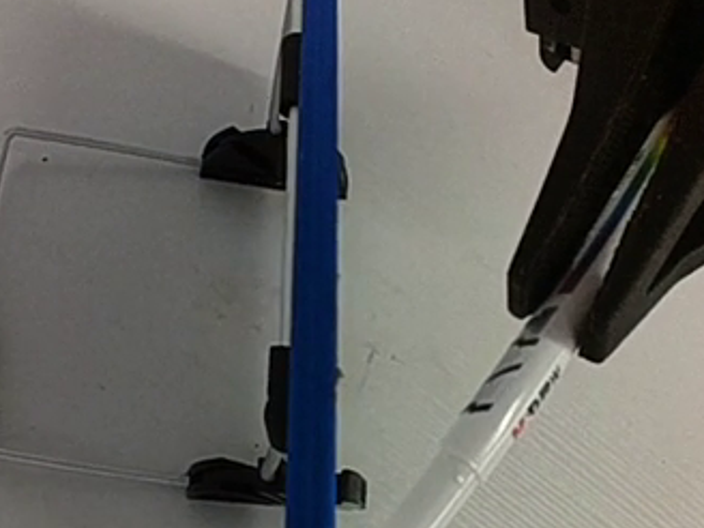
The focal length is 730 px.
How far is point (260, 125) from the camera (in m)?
0.376
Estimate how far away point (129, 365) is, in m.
0.309
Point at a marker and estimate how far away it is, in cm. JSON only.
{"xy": [520, 380], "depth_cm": 12.0}
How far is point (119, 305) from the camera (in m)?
0.317
